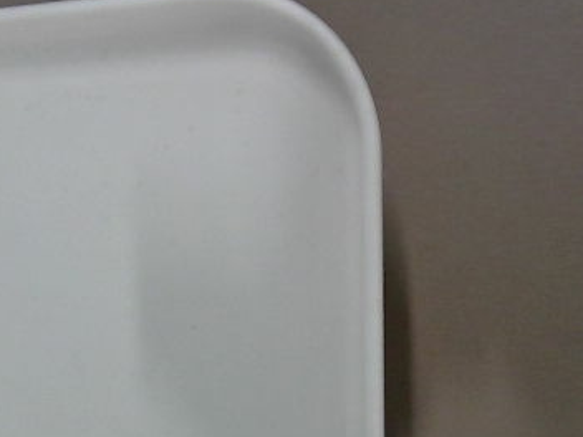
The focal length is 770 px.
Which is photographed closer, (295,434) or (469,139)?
(295,434)

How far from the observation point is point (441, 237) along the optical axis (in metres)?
0.208

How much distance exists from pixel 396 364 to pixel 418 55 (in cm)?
8.6

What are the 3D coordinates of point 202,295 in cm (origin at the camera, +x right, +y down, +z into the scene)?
(-2.2, 1.9, 19.3)

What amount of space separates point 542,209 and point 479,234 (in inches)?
0.69

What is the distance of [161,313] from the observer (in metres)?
0.196

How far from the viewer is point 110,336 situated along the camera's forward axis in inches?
7.86

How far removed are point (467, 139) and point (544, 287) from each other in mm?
44

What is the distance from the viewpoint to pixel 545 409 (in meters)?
0.199

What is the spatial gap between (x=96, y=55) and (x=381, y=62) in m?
0.077

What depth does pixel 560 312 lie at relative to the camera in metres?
0.196

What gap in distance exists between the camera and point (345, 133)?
0.588 feet

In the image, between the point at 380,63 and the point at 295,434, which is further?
the point at 380,63

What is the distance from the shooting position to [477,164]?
0.204 meters

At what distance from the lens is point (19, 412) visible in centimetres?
20.6

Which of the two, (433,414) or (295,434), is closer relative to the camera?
(295,434)

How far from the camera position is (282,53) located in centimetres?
18.8

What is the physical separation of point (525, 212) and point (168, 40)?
0.102 metres

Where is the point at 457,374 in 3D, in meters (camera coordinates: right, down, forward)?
(0.045, 0.043, 0.207)

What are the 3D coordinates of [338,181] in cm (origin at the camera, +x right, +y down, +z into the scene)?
(1.1, -0.9, 18.1)

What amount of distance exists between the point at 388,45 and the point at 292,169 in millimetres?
51
